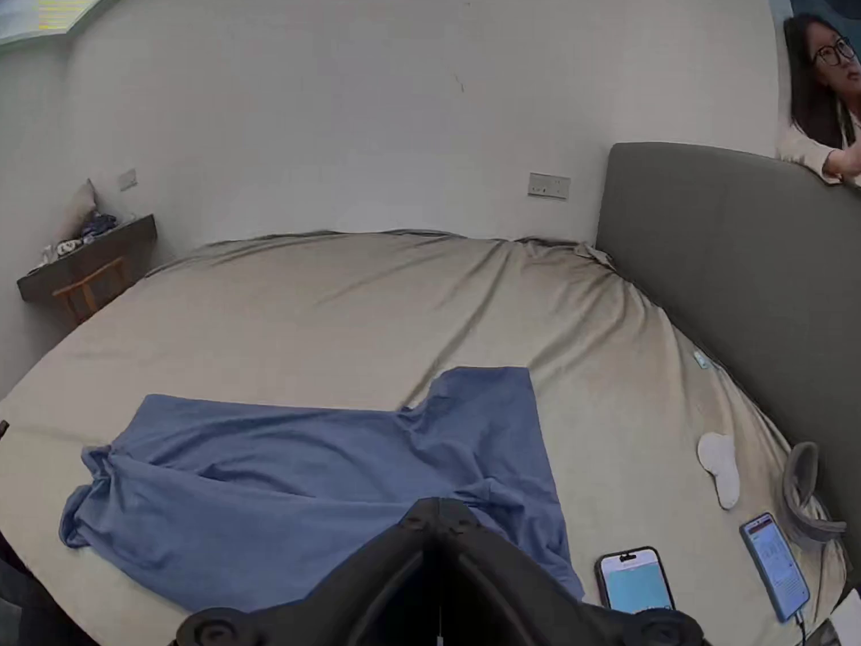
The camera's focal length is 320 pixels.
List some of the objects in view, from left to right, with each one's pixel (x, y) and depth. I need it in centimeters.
dark blue cloth: [203, 504], 29.6 cm
white wall socket: [557, 187], 118.1 cm
black smartphone: [634, 580], 25.3 cm

